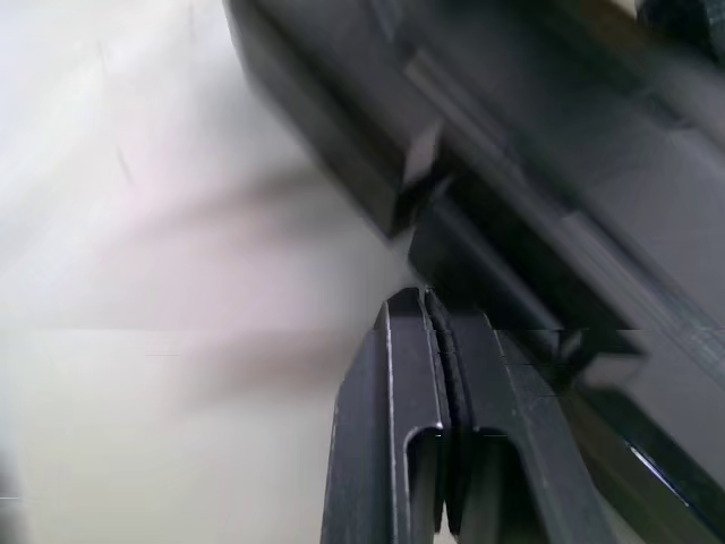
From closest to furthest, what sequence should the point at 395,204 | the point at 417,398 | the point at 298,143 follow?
the point at 417,398 < the point at 395,204 < the point at 298,143

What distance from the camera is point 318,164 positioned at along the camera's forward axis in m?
0.124

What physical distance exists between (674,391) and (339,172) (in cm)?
8.4

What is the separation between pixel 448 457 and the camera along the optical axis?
0.060 metres

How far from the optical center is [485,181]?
7.6 cm

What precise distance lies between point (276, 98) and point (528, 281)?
0.080m

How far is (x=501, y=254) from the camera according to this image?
8.0 centimetres

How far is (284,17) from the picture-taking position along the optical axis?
8.7 cm

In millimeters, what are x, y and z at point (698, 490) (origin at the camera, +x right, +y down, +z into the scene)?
(54, 35, 71)

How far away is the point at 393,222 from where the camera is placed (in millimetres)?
102

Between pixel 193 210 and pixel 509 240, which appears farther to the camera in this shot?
pixel 193 210

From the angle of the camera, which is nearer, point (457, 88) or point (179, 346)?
point (457, 88)

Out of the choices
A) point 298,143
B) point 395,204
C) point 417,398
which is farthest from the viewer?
point 298,143

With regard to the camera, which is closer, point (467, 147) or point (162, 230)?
point (467, 147)

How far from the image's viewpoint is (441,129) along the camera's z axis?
77mm

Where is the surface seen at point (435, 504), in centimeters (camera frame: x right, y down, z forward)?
(1.1, 3.2, 6.2)

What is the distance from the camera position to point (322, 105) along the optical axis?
0.304 ft

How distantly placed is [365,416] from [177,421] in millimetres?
58

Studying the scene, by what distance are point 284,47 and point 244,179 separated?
0.042 m

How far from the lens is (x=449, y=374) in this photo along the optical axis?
6.6 cm

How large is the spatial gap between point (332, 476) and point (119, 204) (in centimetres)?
10.1

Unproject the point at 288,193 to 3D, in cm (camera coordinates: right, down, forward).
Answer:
(-1.9, -2.1, 12.2)

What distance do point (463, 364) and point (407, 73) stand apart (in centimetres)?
5.1
